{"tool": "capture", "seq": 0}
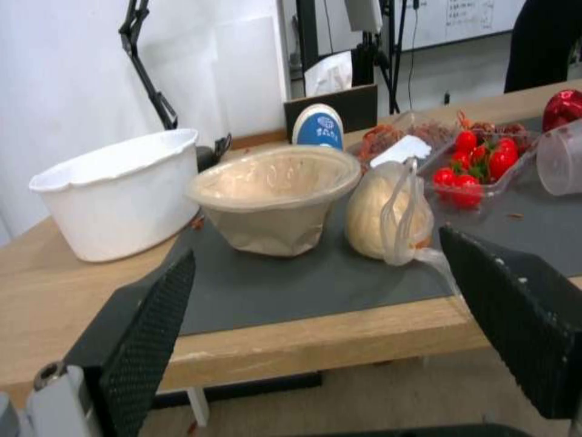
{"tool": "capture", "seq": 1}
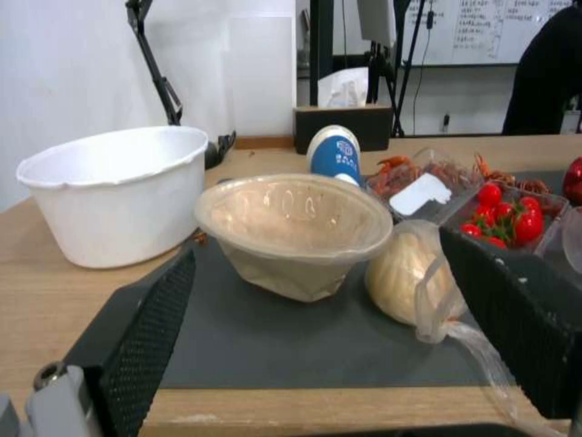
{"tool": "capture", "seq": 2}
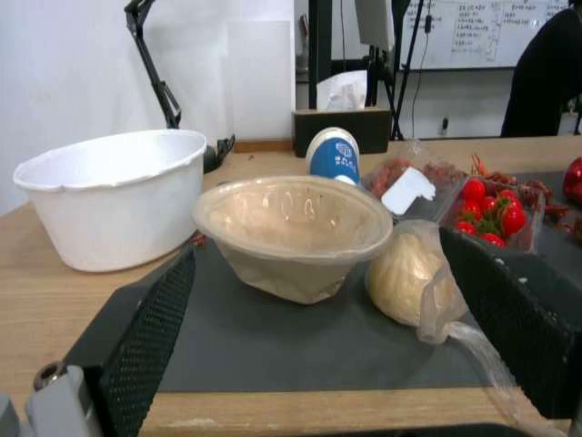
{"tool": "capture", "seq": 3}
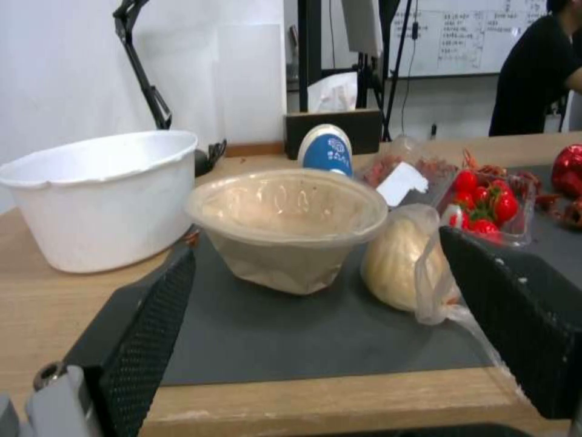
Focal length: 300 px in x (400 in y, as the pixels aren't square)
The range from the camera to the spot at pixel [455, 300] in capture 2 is 23.3cm.
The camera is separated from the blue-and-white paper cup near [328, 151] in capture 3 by 42.0cm.
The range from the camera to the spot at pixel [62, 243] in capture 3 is 31.6cm.
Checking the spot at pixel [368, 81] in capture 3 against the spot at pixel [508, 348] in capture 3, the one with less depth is the spot at pixel [508, 348] in capture 3.
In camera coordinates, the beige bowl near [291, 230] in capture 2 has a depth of 34.6cm.
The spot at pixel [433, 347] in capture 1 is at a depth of 24.2cm.
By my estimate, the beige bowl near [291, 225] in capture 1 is 34.9cm from the camera.
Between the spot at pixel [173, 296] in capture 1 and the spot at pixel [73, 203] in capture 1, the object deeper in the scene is the spot at pixel [73, 203] in capture 1.
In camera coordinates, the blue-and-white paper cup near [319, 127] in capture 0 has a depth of 45.0cm.
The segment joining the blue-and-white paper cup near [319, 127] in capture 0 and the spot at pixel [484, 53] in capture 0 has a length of 290.9cm.
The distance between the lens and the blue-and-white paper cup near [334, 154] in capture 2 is 42.2cm.
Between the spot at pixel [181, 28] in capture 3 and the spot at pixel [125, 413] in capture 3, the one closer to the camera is the spot at pixel [125, 413] in capture 3.
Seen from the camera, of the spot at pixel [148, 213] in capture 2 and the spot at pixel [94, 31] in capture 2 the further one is the spot at pixel [94, 31] in capture 2.
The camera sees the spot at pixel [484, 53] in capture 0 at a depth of 259.6cm.
